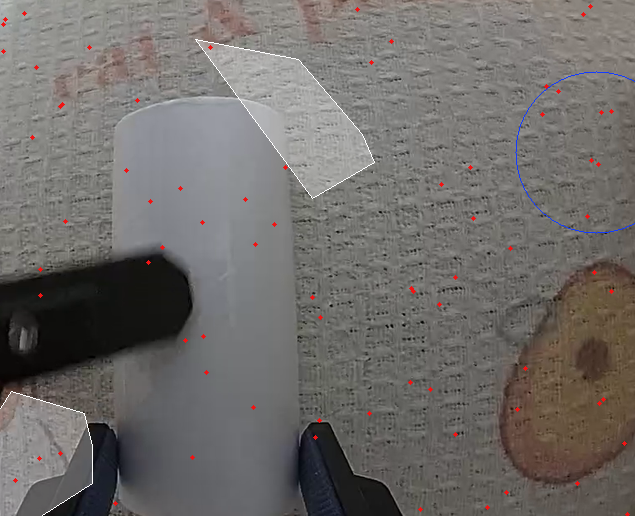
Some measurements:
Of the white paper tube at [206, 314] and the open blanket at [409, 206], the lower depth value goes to the white paper tube.
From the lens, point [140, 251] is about 10.6 centimeters away.
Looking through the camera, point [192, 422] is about 10.2 centimeters away.
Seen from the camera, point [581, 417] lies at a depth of 12.5 centimeters.
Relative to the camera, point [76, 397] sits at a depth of 12.9 centimeters.
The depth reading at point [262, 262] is 11.2 centimeters.
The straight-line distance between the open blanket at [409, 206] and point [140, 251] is 6.9 centimeters.
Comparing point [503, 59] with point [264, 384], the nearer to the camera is point [264, 384].
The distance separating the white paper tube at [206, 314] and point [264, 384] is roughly 2.0 centimeters.
